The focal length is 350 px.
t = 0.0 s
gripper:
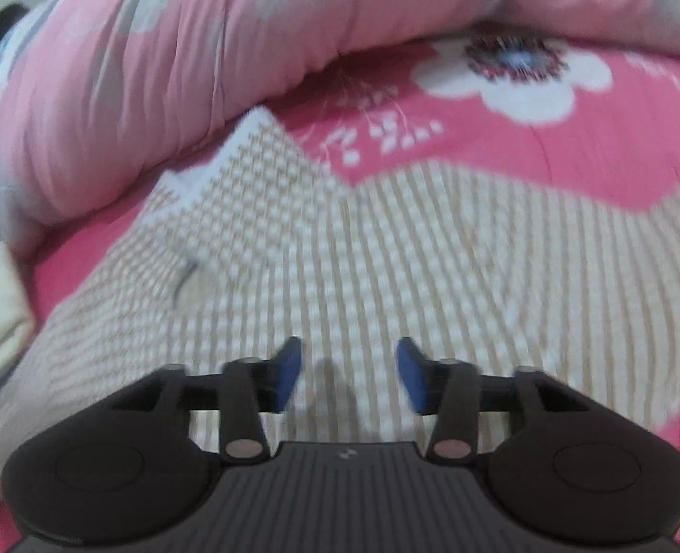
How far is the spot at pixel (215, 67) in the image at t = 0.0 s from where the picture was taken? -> approximately 0.237 metres
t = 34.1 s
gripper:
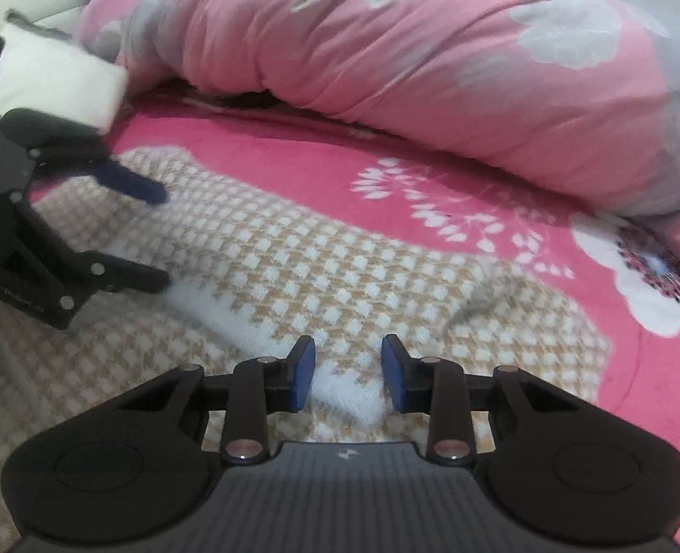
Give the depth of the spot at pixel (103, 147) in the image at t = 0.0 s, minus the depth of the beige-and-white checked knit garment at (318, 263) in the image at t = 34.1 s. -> 0.090 metres
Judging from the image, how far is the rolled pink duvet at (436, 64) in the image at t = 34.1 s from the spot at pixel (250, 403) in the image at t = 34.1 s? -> approximately 0.277 metres
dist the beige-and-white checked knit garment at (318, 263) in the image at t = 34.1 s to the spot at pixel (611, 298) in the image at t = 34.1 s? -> approximately 0.218 metres
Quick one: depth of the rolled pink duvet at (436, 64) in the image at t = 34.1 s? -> approximately 0.243 metres
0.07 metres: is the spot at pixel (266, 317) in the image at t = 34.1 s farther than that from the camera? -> yes
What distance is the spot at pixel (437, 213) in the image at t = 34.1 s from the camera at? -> approximately 0.257 metres
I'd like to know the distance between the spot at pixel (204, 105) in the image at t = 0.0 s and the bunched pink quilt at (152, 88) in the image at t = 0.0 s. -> approximately 0.051 metres
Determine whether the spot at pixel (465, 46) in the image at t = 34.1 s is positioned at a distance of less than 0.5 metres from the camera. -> yes
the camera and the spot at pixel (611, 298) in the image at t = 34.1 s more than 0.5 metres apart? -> no
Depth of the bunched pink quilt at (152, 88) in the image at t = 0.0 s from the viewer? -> approximately 0.239 metres
